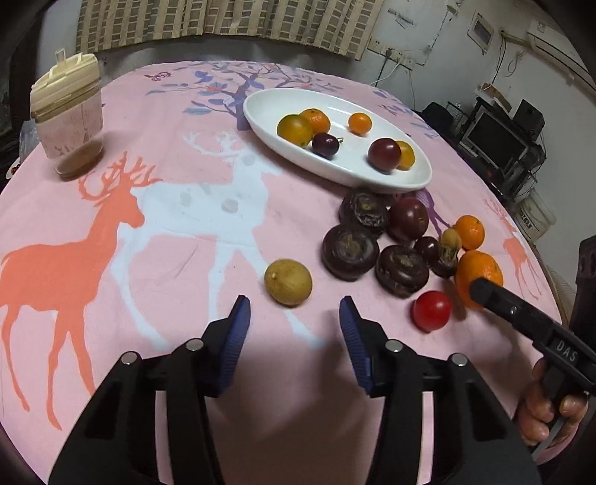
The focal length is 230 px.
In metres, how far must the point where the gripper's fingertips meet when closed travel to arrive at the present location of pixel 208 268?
0.057

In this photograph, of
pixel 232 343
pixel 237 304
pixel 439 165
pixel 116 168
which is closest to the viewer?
pixel 232 343

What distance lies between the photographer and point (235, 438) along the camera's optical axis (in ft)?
0.262

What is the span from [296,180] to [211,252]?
0.108m

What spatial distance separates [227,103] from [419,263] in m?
0.334

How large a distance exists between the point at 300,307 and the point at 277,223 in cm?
6.7

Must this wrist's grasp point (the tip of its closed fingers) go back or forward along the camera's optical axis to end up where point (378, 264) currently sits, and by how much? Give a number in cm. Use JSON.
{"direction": "forward", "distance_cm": 2.6}

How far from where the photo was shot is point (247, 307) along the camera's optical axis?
11.4 centimetres

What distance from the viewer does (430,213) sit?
0.247 metres

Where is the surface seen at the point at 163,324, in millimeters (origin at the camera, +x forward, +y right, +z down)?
(106, -72, 43)

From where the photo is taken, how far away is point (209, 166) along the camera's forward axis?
193 mm

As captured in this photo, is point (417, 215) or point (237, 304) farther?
point (417, 215)

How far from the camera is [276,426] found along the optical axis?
0.089 metres

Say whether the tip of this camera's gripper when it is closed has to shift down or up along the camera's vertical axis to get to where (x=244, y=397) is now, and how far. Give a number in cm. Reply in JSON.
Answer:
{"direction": "down", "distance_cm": 4.2}

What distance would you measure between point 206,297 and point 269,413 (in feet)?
0.239

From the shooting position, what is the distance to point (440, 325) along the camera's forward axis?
0.130m

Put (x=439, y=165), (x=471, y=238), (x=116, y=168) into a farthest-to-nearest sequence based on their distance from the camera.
(x=439, y=165) → (x=471, y=238) → (x=116, y=168)

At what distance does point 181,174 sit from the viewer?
17.7cm

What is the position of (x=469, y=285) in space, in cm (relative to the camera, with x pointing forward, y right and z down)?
(13.1, 12.9, 2.9)

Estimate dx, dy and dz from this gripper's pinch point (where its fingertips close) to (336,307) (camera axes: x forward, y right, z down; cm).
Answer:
(1.0, 2.7, 0.4)

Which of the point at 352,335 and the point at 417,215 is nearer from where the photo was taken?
the point at 352,335

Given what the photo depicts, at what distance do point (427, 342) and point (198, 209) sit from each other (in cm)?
19.6

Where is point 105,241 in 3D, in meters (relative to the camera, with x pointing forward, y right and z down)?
(0.121, -0.133, -0.003)

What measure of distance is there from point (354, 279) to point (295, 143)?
0.144 m

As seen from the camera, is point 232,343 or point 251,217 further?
point 251,217

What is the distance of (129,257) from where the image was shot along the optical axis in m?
0.121

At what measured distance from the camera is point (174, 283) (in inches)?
4.79
